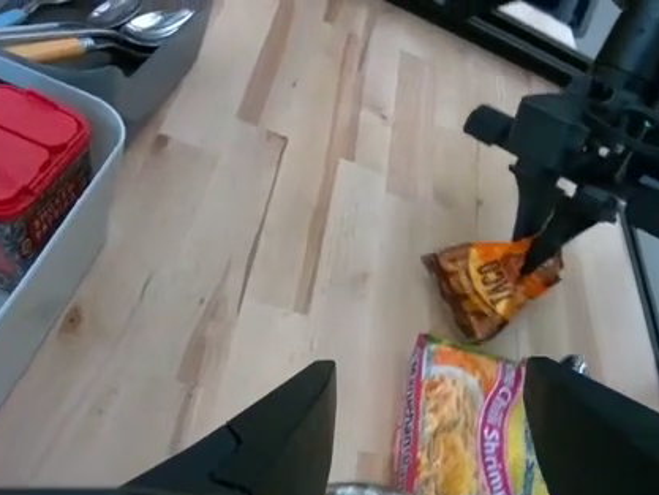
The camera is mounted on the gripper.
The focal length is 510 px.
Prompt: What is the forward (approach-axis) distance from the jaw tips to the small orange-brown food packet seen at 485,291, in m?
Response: Approximately 0.259 m

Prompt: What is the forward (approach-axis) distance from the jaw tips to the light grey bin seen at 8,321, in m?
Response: Approximately 0.084 m

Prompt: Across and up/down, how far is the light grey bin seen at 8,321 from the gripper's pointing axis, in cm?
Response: Left: 15.8 cm, down: 2.4 cm

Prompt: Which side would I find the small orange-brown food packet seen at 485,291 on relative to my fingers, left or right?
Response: Right

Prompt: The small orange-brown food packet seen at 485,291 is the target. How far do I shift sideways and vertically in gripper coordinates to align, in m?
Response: Right: 0.062 m, down: 0.075 m

